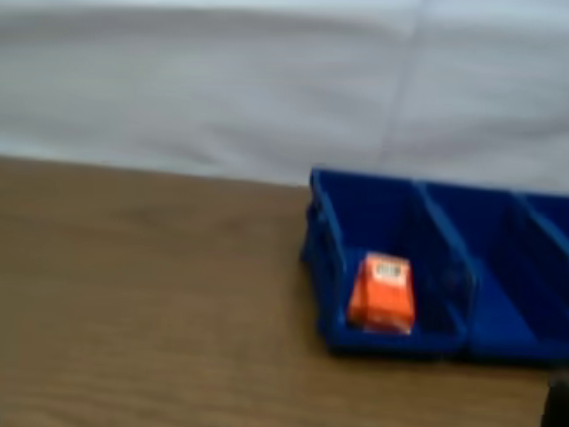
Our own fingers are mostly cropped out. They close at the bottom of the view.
Along the gripper's pointing direction, the small orange rigid-plastic candy box seen at (380,308) lies ahead of the fingertips by 25.8 cm.
With respect to the gripper tips, the lateral displacement of the small orange rigid-plastic candy box seen at (380,308) is 7.0 cm right.
